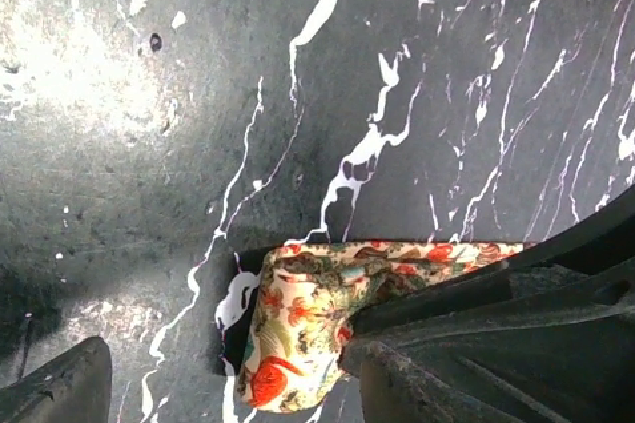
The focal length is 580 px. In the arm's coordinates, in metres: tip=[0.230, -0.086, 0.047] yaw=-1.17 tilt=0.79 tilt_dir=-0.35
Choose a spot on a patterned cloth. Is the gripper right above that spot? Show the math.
Patterned cloth: pixel (321, 278)
Where the gripper would land: (170, 310)
Error right in the picture ≈ 0.044 m
Error up in the picture ≈ 0.007 m
Picture right, in the arm's axes = (cos(yaw), sin(yaw)) = (cos(-1.17), sin(-1.17)) = (0.390, -0.921)
Picture up, in the arm's axes = (-sin(yaw), cos(yaw)) = (0.921, 0.390)
Move = error right × picture right + error up × picture up = 0.044 × (0.390, -0.921) + 0.007 × (0.921, 0.390) = (0.024, -0.038) m
New position = tip + move = (0.230, -0.086) + (0.024, -0.038) = (0.254, -0.124) m
Length of the move = √(0.024² + (-0.038)²) = 0.045 m
Lined up (within 0.02 m)? 0.045 ≥ 0.02, so no
